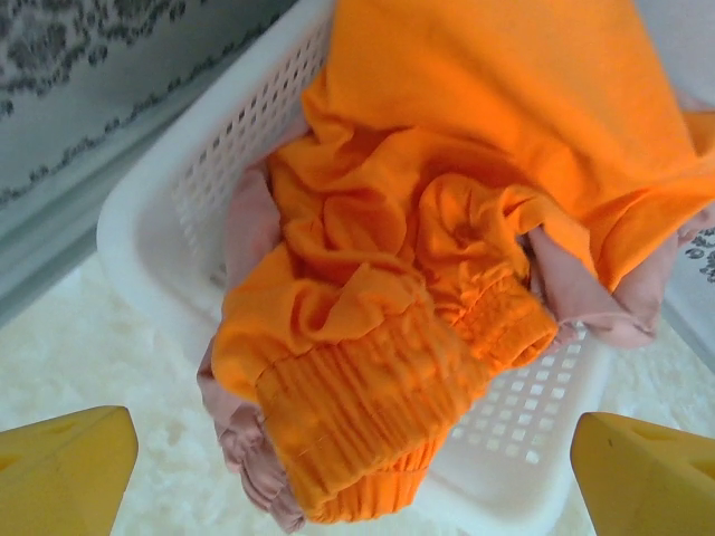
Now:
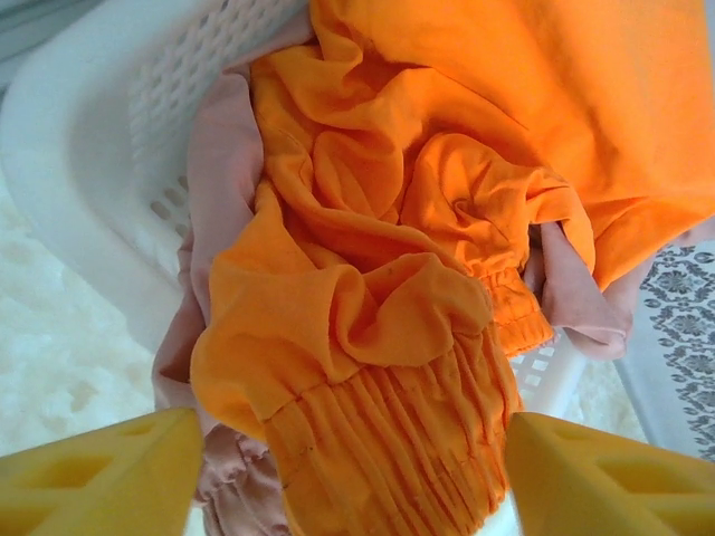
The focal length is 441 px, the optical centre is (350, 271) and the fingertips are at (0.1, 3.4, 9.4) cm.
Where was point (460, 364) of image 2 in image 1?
[393, 336]
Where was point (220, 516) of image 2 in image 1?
[248, 470]
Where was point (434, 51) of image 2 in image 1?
[411, 115]
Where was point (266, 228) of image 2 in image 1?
[266, 269]
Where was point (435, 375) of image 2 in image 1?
[373, 346]
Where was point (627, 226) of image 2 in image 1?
[633, 220]
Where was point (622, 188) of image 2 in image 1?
[611, 187]
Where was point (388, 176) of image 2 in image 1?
[390, 221]
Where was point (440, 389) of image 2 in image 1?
[377, 355]
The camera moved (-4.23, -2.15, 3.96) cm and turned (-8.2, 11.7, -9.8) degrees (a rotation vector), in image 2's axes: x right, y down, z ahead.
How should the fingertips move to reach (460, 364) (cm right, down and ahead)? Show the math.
Same point in image 1: (393, 336)
Lens distortion: small
Corrected for the turn = (393, 336) rotated by (8.2, -11.7, 9.8) degrees = (297, 271)
Parallax in x = 297 - 460 = -163 px
Pixels from centre = 297 - 350 = -53 px
Depth = (focal length × move right - pixels from centre × move ahead) / parallax = (441 × (-4.23) - (-53) × 3.96) / (-163) = (-1865.43 - (-209.88)) / (-163) = -1655.55 / (-163) = 10.2 cm
Right of the camera = (x - centre x) × depth / focal length = (460 - 350) × 10.2 / 441 = 2.5 cm
Down from the camera = (y - centre y) × depth / focal length = (364 - 271) × 10.2 / 441 = 2.2 cm
From the fingertips = (right, down, depth) - fingertips = (2.5, 2.2, 10.2) - (0.1, 3.4, 9.4) = (2.4, -1.2, 0.8) cm
Between the fingers? maybe
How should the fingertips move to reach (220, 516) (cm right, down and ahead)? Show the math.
Same point in image 1: (248, 470)
Lens distortion: small
Corrected for the turn = (248, 470) rotated by (8.2, -11.7, 9.8) degrees = (126, 382)
Parallax in y = 382 - 516 = -134 px
Pixels from centre = 382 - 271 = 111 px
Depth = (focal length × move down - pixels from centre × move ahead) / parallax = (441 × (-2.15) - 111 × 3.96) / (-134) = (-948.15 - 439.56) / (-134) = -1387.71 / (-134) = 10.4 cm
Right of the camera = (x - centre x) × depth / focal length = (220 - 350) × 10.4 / 441 = -3.1 cm
Down from the camera = (y - centre y) × depth / focal length = (516 - 271) × 10.4 / 441 = 5.8 cm
From the fingertips = (right, down, depth) - fingertips = (-3.1, 5.8, 10.4) - (0.1, 3.4, 9.4) = (-3.2, 2.4, 1.0) cm
Between the fingers? no
